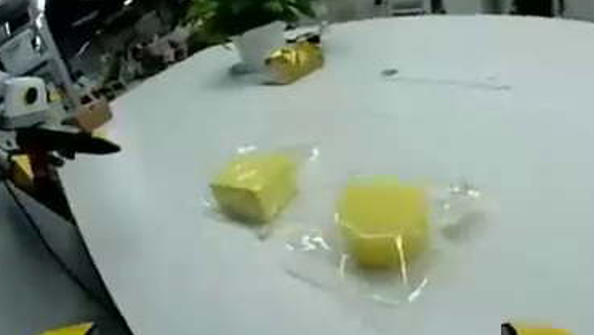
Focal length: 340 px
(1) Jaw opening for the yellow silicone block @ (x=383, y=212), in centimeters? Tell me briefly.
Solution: The estimated width of the yellow silicone block @ (x=383, y=212) is 7.2 cm.
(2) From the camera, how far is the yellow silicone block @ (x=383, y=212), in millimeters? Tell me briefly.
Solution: Seen from the camera, the yellow silicone block @ (x=383, y=212) lies at a depth of 261 mm.
